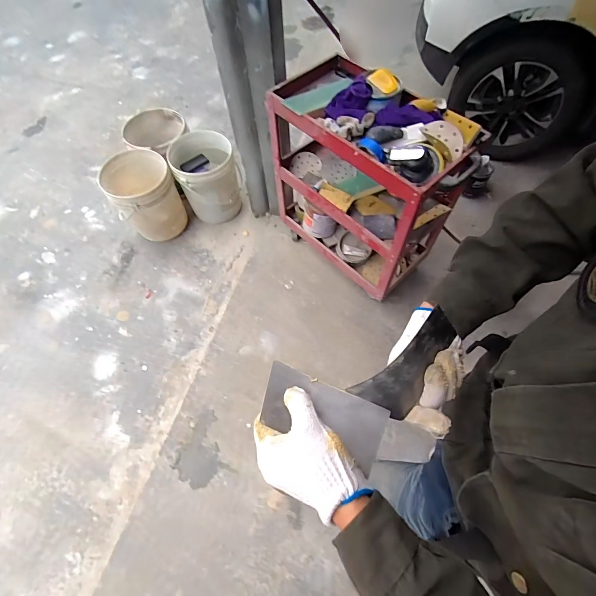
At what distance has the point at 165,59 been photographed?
230.0cm

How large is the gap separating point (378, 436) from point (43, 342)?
1.663 meters

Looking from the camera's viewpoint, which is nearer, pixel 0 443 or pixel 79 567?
pixel 79 567

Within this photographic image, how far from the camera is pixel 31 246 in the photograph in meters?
1.728

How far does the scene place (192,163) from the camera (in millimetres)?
1621

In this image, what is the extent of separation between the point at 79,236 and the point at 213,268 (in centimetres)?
71.5

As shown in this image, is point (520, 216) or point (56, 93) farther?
point (56, 93)

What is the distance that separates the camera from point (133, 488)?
128.8cm

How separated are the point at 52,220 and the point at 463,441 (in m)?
2.085

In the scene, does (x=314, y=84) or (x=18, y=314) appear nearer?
(x=314, y=84)

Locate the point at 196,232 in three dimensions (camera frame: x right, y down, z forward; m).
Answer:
(-0.522, -0.339, 1.770)

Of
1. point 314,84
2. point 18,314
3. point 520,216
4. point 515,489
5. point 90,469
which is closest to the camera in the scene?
point 515,489

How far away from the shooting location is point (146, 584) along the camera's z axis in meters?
1.156

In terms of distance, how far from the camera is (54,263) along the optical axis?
1.690 m

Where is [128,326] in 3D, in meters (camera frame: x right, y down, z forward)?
(-0.762, 0.125, 1.564)

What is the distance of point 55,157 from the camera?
2009 millimetres

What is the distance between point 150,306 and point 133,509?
2.618 ft

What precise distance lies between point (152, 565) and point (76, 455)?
49.2 centimetres

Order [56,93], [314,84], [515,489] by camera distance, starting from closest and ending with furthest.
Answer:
1. [515,489]
2. [314,84]
3. [56,93]

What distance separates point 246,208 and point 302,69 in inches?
45.76

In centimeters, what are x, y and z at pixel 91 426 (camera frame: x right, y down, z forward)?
(-81.6, 50.8, 138.4)

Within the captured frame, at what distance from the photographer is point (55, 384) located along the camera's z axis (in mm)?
1440

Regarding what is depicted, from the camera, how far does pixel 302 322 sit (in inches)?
60.60
